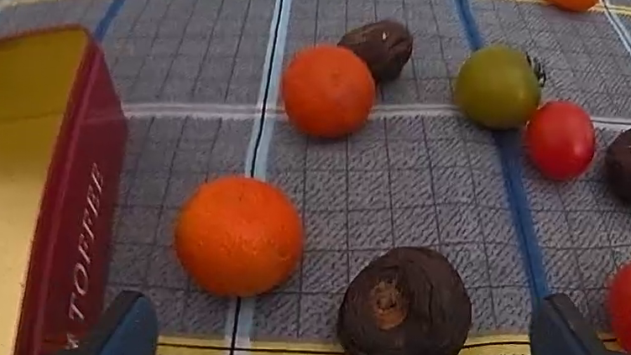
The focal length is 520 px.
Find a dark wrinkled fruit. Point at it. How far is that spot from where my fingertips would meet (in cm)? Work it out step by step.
Where the fingertips would meet: pixel (340, 286), depth ≈ 13.1 cm
Dark wrinkled fruit: pixel (403, 321), depth ≈ 13.7 cm
Ahead = object depth − fingertip depth = 13.7 − 13.1 = 0.6 cm
Right of the fingertips ≈ 1.7 cm
Down from the fingertips ≈ 1.2 cm
Total distance = √(ahead² + right² + down²) = √(0.6² + 1.7² + 1.2²) = 2.2 cm
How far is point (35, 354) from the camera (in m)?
0.104
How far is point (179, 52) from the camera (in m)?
0.250
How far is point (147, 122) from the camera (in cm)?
21.7
